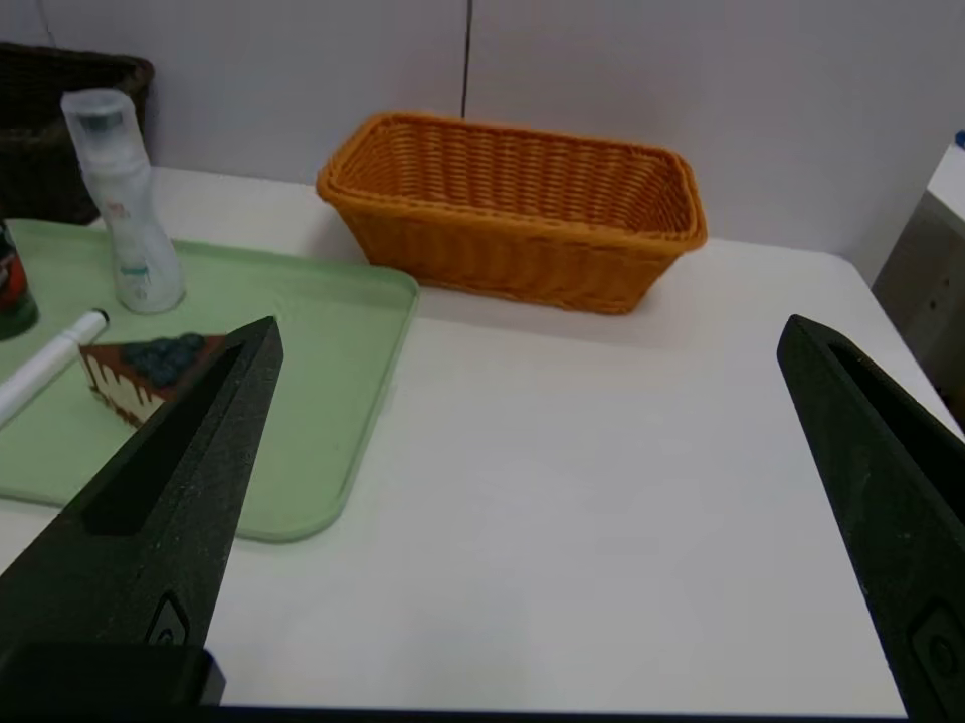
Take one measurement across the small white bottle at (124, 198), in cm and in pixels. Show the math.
Real size ≈ 15.3 cm
Endpoints: (92, 89), (158, 312)
Apparent size = sqrt((158 - 92)^2 + (312 - 89)^2) = 233 px
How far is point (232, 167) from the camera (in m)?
0.683
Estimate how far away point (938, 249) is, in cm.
89.4
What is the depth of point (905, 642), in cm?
8.1
